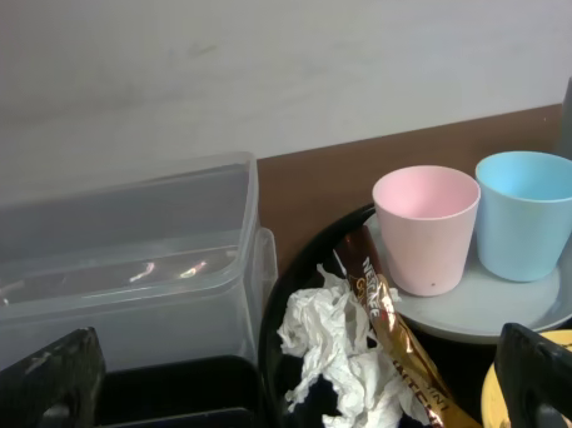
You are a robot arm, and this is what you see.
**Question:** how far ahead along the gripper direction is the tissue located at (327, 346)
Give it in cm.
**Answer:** Roughly 12.7 cm.

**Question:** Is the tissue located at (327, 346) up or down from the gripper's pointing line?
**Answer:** It's down in the gripper's frame.

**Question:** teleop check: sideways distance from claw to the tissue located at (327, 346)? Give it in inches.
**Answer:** Should be 0.6 in to the right.

